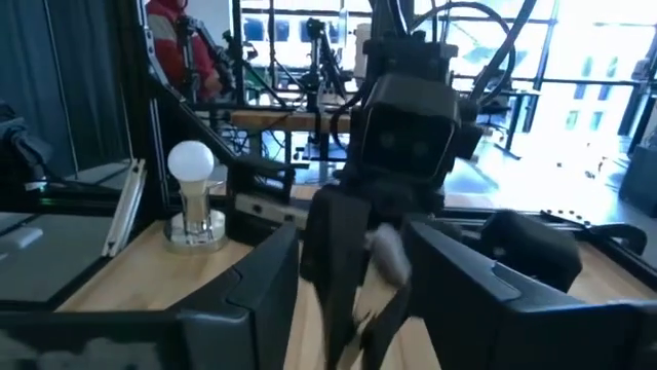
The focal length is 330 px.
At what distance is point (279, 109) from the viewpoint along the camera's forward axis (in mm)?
1615

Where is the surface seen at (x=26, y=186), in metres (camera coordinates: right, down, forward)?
(-0.519, 0.009, 0.572)

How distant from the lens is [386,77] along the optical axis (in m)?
0.204

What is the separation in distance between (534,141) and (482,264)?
4784 millimetres

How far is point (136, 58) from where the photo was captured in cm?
47.0

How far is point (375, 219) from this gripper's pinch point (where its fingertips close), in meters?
0.079

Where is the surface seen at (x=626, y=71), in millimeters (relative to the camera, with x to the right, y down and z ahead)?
(3250, -1191, 3582)

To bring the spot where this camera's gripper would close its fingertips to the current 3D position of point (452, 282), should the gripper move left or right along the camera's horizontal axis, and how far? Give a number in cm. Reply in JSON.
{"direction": "right", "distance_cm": 1.8}

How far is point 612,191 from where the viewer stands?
9.726 ft

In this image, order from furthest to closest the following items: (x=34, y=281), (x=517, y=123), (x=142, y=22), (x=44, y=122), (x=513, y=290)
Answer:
1. (x=517, y=123)
2. (x=44, y=122)
3. (x=142, y=22)
4. (x=34, y=281)
5. (x=513, y=290)

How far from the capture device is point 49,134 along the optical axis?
2.448 meters

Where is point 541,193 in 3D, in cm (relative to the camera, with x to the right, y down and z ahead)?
(185.6, 10.4, 286.3)

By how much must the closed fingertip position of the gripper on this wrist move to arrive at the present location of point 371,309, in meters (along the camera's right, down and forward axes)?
(0.008, 0.034, 0.028)

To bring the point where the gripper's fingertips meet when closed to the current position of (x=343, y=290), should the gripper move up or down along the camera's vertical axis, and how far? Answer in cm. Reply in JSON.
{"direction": "down", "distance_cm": 2.7}

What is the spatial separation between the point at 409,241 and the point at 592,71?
484.2 cm

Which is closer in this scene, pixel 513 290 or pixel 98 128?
pixel 513 290

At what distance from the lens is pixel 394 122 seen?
7.29 inches

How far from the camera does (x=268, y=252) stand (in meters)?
0.080

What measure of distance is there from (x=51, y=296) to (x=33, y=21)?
2.744 metres

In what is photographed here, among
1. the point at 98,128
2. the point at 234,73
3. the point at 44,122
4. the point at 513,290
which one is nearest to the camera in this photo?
the point at 513,290

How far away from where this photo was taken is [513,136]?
165.86 inches

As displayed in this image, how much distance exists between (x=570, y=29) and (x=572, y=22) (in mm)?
73

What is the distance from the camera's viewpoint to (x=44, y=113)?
238.8cm

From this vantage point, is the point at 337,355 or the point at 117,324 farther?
the point at 337,355

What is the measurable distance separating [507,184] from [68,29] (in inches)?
151.60

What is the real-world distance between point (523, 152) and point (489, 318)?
466.8 cm
